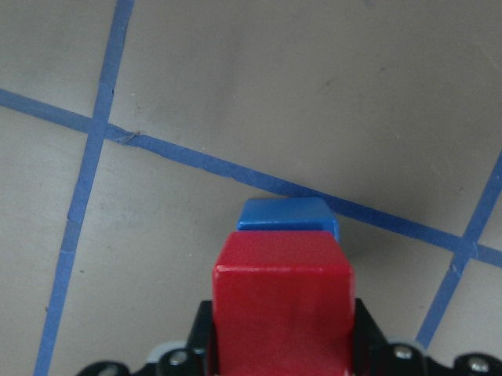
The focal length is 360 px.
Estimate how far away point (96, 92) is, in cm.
21.9
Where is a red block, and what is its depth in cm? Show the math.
Pixel: (283, 283)
Endpoints: (213, 303), (354, 303)
Size in the image = 354 − 213 = 141 px
Actual size ≈ 5.1 cm
Distance = focal length × actual size ÷ size in the image = 360 × 5.1 ÷ 141 = 13.0 cm
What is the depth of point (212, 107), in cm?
21.7
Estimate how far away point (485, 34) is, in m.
0.201
